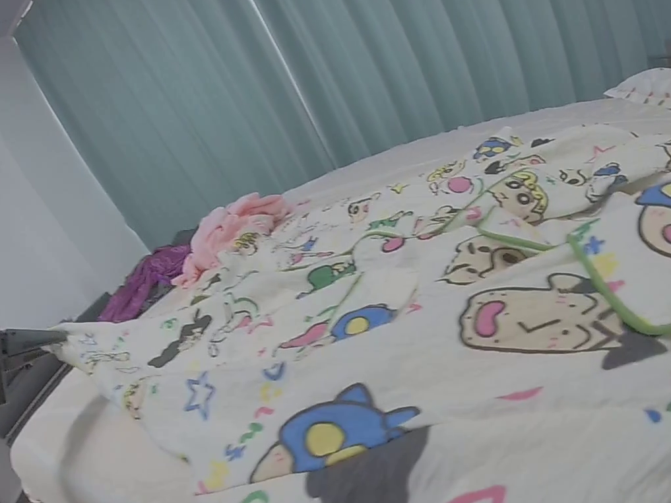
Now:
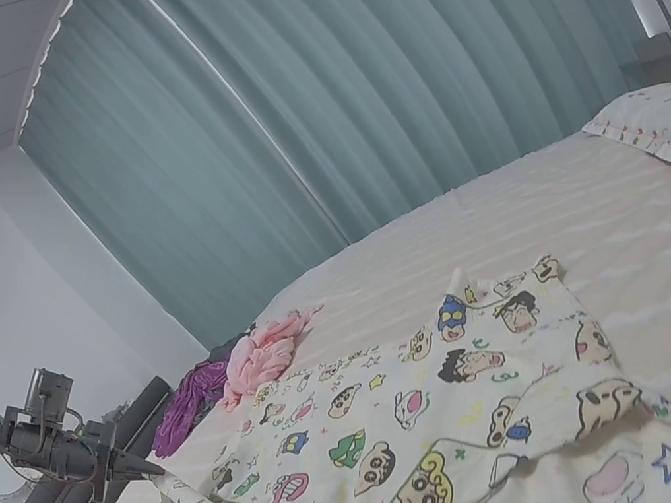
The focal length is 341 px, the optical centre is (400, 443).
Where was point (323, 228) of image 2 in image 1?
[311, 150]
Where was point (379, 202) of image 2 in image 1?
[376, 133]
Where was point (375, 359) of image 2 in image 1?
[385, 203]
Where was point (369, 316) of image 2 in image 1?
[371, 190]
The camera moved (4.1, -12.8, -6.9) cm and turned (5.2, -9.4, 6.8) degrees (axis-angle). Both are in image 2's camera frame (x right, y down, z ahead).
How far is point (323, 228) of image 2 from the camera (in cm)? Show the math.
Same point in image 1: (311, 150)
Lens distortion: too large to triangulate
Estimated depth ≈ 160.6 cm
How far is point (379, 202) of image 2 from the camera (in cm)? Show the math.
Same point in image 1: (376, 133)
Lens distortion: too large to triangulate
Estimated depth ≈ 145.1 cm
